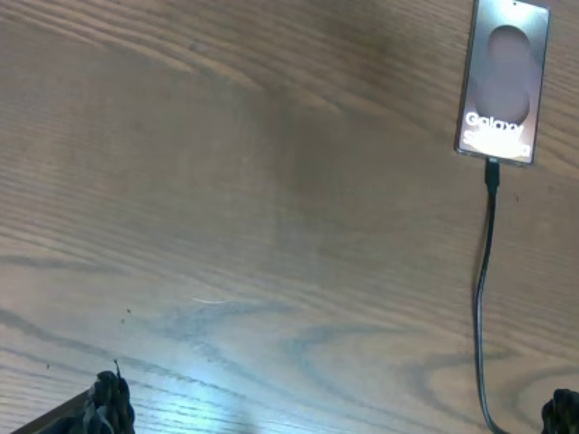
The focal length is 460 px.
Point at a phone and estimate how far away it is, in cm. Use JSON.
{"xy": [509, 33], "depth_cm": 43.9}
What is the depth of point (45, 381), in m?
0.363
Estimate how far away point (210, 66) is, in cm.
40.0
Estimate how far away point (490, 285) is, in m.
0.429
